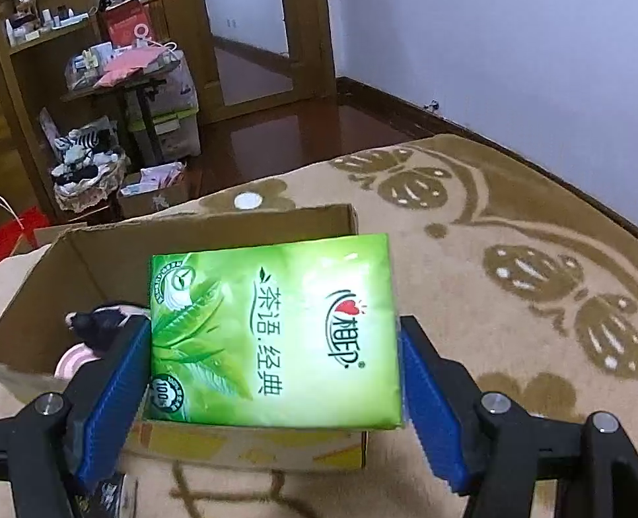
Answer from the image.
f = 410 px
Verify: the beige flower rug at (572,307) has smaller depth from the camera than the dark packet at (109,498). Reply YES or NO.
NO.
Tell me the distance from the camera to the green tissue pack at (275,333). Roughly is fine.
10 centimetres.
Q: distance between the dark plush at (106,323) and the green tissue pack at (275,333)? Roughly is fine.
20 centimetres.
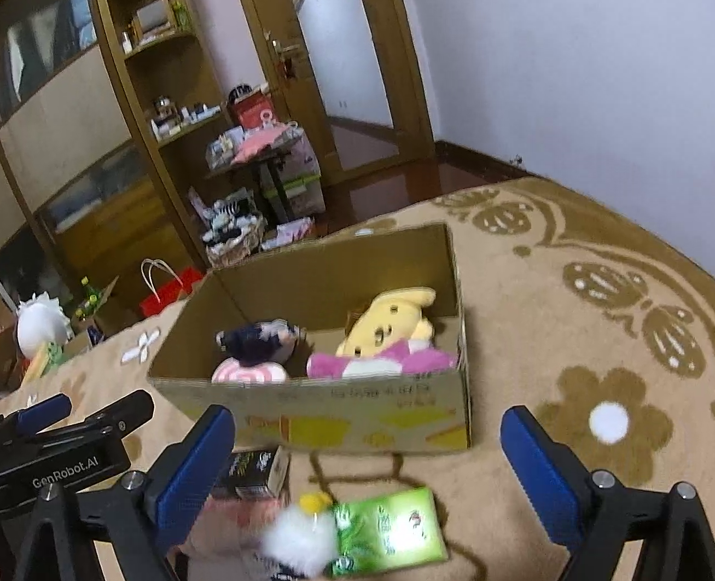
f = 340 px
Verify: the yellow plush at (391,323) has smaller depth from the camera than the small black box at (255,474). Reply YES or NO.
NO.
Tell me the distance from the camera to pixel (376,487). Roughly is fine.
23 centimetres.
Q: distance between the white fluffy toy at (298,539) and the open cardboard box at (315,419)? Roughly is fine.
8 centimetres.
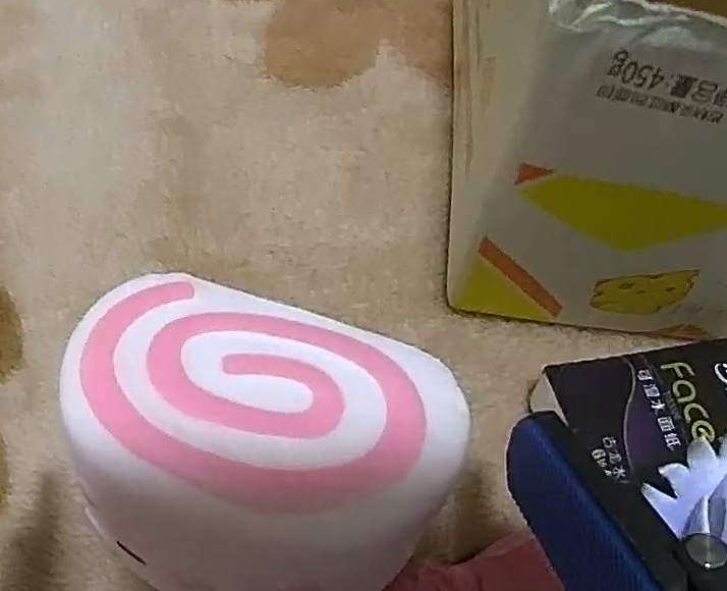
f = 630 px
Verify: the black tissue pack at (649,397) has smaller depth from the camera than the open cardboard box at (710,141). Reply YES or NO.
NO.
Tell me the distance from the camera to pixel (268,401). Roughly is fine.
11 centimetres.
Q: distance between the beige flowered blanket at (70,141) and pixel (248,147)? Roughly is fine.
6 centimetres.
